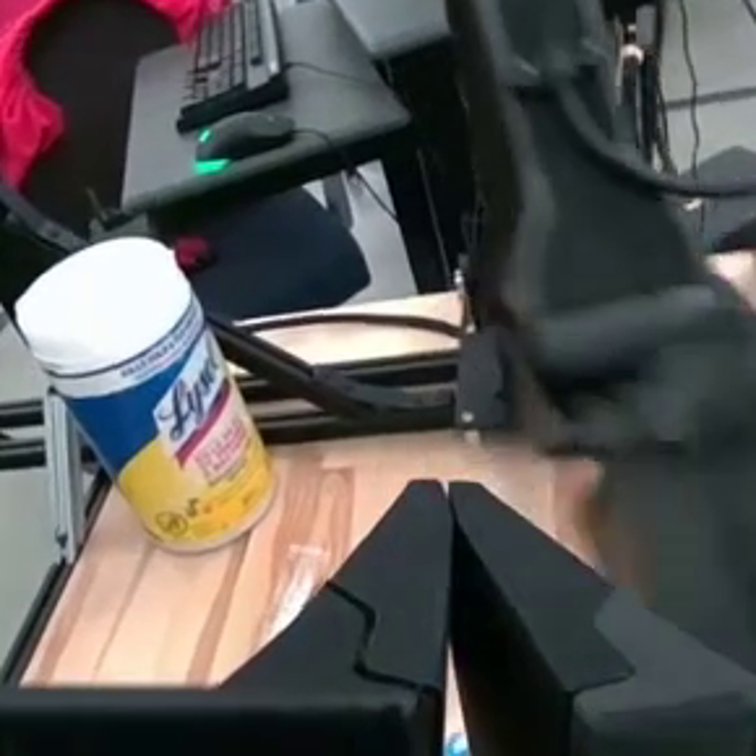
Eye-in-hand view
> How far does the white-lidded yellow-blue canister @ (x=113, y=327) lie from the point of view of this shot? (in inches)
~20.2 in
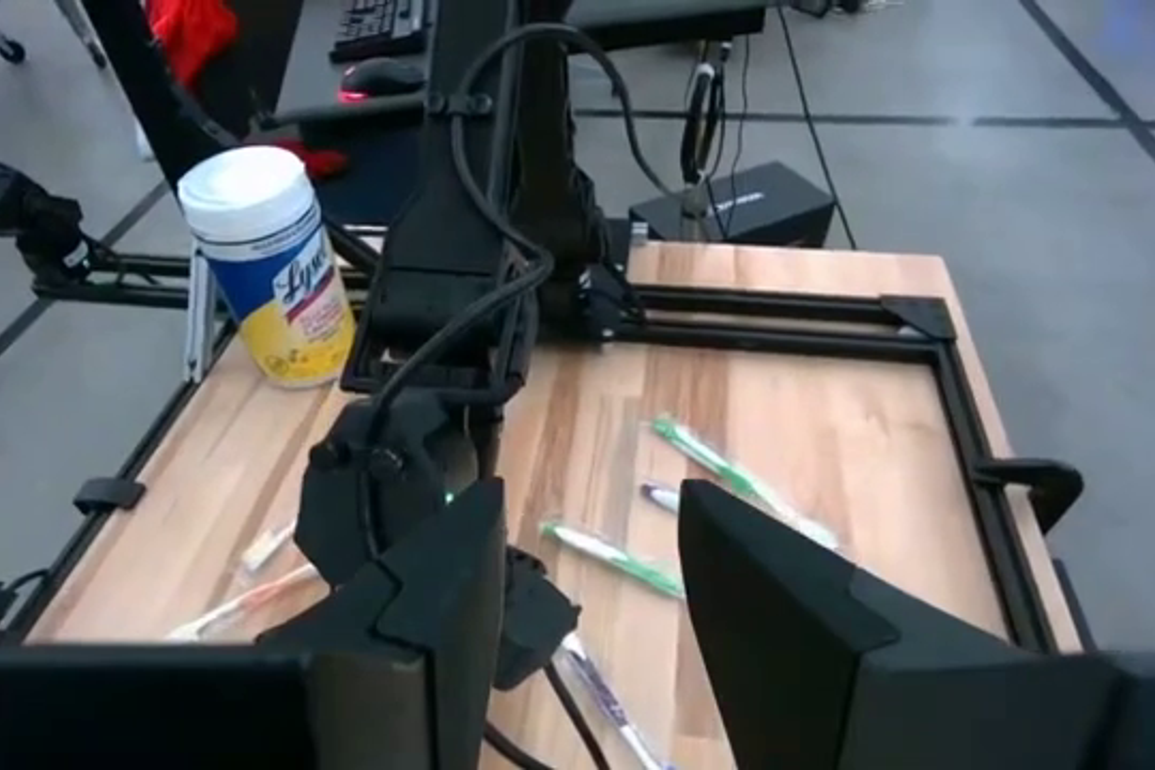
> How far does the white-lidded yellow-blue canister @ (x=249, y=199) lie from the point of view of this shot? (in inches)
~22.3 in
